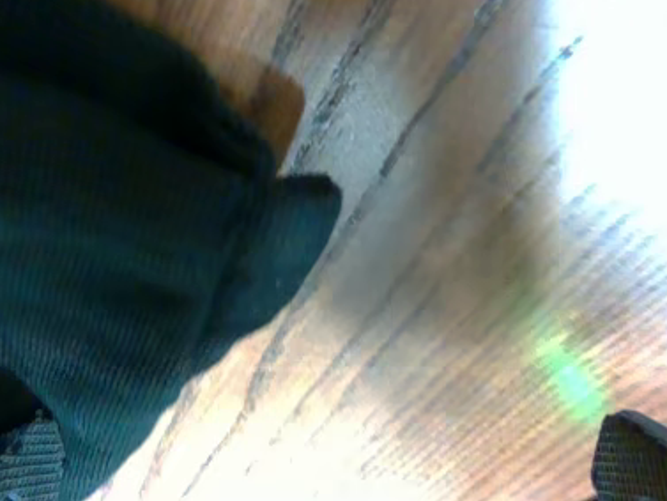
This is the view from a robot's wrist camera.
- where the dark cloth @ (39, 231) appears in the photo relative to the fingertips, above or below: Above
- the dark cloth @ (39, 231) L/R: Left
